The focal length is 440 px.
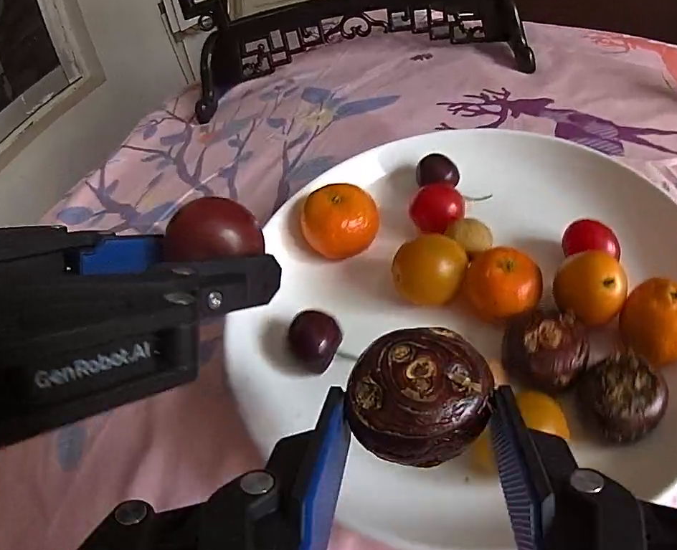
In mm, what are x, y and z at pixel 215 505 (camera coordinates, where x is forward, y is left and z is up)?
(72, 25, -42)

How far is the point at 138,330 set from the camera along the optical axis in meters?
0.081

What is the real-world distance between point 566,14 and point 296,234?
40.48 inches

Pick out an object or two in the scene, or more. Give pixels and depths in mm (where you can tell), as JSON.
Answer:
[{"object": "white plate", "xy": [573, 163], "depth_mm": 245}, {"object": "dark red plum", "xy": [214, 228], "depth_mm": 152}, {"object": "brown water chestnut", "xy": [419, 395]}]

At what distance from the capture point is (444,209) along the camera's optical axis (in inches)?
9.33

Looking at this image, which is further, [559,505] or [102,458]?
[102,458]

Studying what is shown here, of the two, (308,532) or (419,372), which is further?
(419,372)

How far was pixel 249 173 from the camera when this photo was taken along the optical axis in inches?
14.57

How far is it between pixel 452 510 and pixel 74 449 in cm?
22.2

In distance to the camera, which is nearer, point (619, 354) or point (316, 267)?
point (619, 354)

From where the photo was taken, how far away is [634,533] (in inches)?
1.99

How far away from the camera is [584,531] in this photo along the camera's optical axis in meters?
0.059

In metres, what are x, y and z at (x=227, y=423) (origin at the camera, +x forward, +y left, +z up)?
(0.214, 0.059, -0.075)

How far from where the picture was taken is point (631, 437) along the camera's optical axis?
0.448 ft

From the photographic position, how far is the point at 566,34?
47.0cm

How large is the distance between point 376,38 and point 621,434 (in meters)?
0.551

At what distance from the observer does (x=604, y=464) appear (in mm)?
144

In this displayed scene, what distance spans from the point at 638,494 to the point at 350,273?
18.5cm
